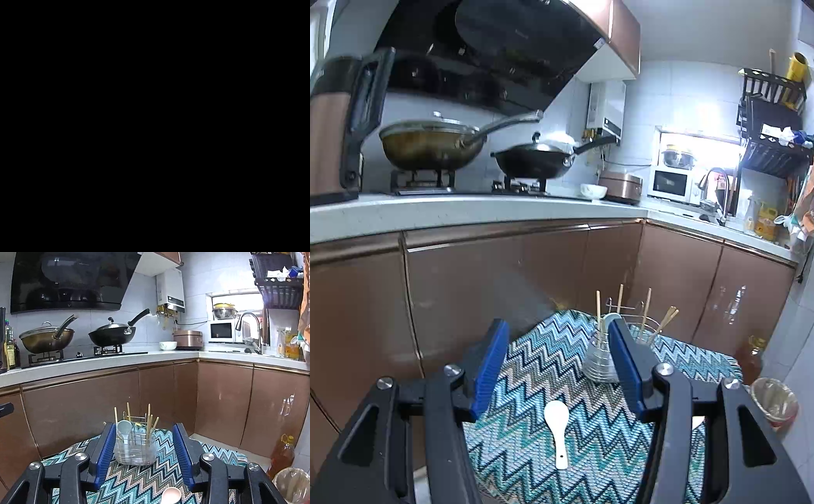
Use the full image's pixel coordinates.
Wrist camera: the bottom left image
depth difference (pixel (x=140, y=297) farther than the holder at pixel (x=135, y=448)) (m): 1.000
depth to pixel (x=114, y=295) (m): 1.104
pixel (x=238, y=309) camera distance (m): 1.420
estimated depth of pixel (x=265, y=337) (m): 1.193
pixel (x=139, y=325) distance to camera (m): 1.476
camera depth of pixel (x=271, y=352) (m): 1.206
